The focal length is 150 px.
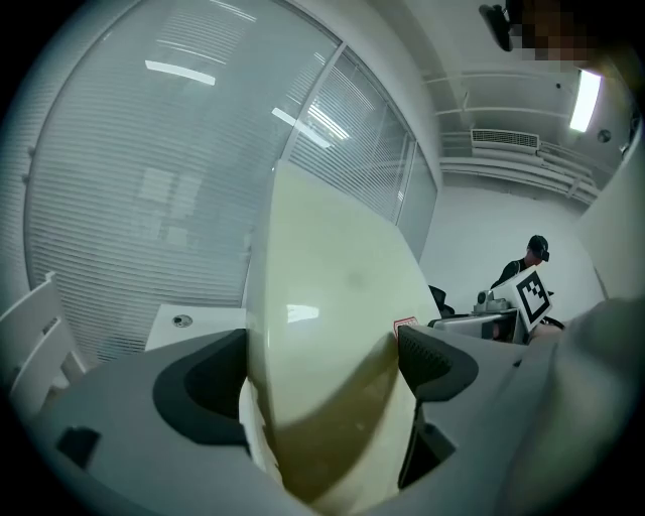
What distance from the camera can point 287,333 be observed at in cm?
6.6

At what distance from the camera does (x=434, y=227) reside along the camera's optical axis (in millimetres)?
1830

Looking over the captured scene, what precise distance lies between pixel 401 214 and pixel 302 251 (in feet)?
4.62

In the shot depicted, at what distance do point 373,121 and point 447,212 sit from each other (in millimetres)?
1750

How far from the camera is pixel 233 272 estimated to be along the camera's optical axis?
55.9 centimetres

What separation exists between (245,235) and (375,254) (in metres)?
0.55

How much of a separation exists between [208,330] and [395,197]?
141.8cm

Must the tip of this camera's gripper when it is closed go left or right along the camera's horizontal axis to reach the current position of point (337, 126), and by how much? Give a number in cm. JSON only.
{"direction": "right", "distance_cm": 6.7}

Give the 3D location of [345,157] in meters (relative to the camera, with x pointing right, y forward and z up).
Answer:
(0.122, 0.737, 0.548)

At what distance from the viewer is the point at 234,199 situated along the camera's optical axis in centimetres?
48.5

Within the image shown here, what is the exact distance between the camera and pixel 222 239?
0.50 metres

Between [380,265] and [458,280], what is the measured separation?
88.00 inches

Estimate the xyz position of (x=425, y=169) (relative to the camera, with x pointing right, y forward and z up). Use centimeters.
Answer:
(118.5, 140.4, 101.4)

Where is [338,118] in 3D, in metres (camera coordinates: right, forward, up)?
(0.081, 0.632, 0.737)

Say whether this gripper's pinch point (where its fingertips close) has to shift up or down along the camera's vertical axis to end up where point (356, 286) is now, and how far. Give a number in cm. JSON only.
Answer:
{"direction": "up", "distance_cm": 3.3}

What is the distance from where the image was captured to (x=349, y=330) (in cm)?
8.7

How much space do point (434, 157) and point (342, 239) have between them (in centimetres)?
234.0

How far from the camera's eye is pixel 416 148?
3.858 feet

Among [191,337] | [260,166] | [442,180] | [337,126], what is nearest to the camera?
[191,337]

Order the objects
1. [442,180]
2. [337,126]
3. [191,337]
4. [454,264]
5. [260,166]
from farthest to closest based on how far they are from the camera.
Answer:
[442,180]
[454,264]
[337,126]
[260,166]
[191,337]

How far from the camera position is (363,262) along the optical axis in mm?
118

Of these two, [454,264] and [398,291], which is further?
[454,264]

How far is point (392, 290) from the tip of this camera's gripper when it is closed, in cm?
6.0

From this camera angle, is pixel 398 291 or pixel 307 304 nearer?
pixel 307 304

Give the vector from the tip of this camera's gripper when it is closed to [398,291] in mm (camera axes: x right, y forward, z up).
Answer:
(61, 18, 22)

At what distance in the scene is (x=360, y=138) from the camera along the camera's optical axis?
758 mm

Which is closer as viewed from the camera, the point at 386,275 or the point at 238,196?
the point at 386,275
